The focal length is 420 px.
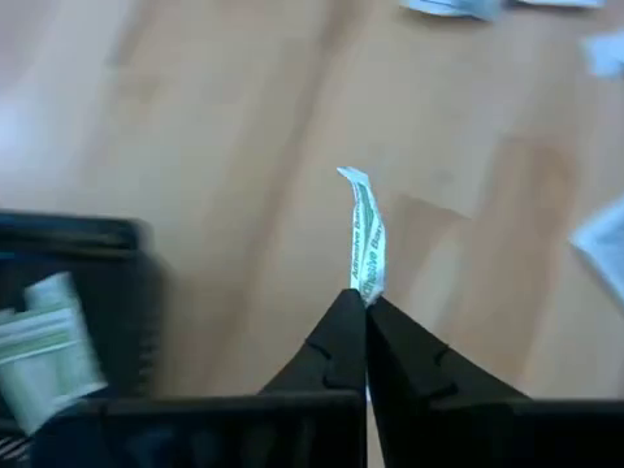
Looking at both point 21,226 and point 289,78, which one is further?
point 289,78

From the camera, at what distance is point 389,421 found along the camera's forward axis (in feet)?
0.258

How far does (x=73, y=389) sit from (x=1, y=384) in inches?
1.48

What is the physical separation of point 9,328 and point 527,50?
303 millimetres

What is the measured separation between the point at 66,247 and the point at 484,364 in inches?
7.93

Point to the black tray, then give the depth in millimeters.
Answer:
(27,280), 220 millimeters

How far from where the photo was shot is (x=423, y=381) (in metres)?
0.063

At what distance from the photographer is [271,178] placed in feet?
0.726

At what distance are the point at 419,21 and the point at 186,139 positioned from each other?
0.467ft

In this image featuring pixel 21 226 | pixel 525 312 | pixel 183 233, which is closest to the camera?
pixel 21 226

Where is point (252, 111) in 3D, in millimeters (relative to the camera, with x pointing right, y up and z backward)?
(-32, 66, -229)

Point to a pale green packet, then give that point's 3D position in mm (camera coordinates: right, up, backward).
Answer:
[25,347], at (-141, -56, -212)

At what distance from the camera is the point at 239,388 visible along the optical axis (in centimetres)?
20.5

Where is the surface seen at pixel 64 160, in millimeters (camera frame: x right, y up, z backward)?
(-135, 40, -235)

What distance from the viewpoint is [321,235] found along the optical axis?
0.214 metres

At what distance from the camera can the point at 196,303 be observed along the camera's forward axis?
0.703ft

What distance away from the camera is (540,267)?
0.655ft

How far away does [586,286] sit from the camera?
196 mm

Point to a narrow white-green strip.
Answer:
(362, 239)

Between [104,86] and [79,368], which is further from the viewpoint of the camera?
[104,86]
